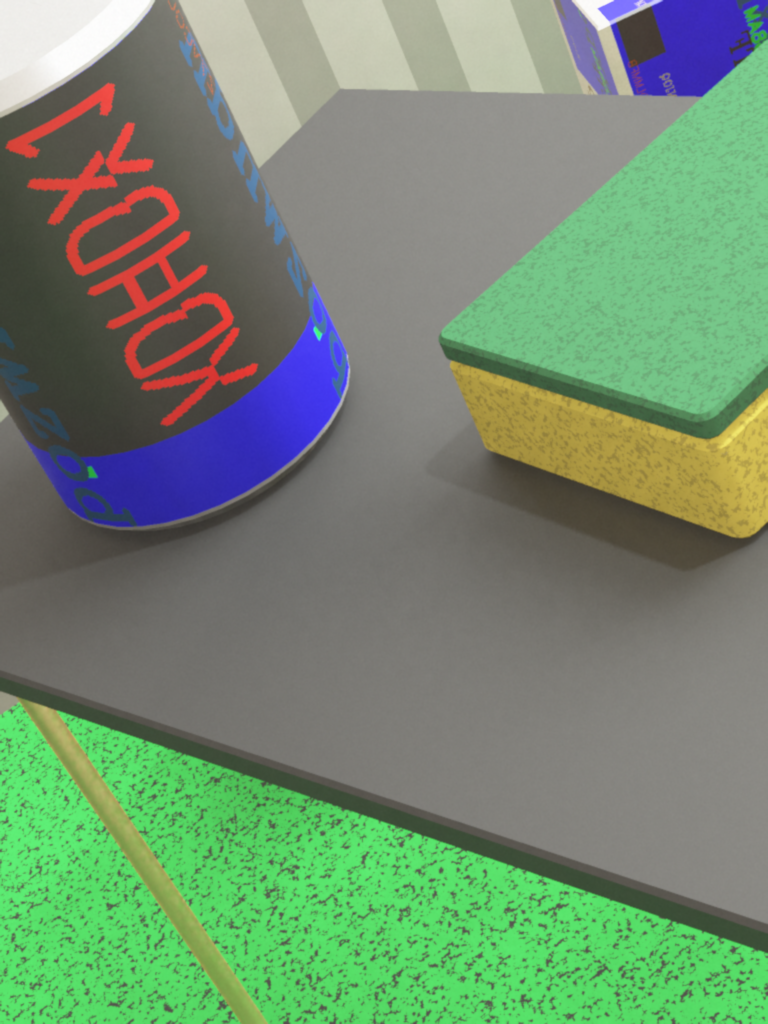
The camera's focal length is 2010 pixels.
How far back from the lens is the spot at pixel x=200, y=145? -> approximately 0.404 m
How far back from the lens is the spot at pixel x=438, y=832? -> approximately 0.351 m
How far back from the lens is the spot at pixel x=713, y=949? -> approximately 0.622 m
